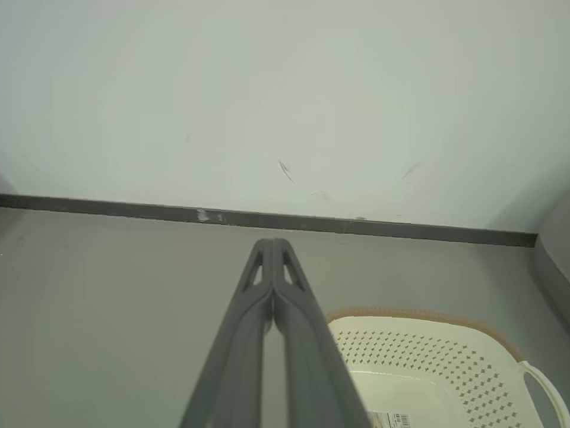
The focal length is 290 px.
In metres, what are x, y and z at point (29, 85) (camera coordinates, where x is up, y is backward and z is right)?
(0.252, -0.534, -0.503)

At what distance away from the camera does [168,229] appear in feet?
2.390

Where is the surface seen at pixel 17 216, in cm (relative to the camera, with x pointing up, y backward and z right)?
(-0.6, -74.1, -71.9)

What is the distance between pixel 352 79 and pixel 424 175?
0.259m

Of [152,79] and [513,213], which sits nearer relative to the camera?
[152,79]

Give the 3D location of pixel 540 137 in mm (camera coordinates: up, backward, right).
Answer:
(142, -527, 474)

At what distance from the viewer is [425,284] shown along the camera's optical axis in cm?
63.2

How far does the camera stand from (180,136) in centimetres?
58.8

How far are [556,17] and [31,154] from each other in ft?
3.397

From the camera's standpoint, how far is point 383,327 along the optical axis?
0.427m

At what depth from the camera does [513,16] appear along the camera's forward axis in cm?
40.3

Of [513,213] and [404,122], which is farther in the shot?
[513,213]

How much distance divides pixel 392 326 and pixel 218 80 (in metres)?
0.488

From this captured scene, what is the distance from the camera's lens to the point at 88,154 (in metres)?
0.638

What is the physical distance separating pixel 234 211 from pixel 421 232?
18.13 inches

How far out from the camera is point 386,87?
491 mm

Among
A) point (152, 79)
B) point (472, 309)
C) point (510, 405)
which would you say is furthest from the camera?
point (472, 309)

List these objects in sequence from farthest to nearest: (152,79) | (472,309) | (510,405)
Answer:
(472,309)
(152,79)
(510,405)

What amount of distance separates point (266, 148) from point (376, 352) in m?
0.417

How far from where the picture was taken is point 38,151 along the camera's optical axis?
643mm

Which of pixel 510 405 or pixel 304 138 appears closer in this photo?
pixel 510 405

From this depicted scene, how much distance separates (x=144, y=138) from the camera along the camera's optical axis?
599mm

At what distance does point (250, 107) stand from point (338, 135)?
6.91 inches
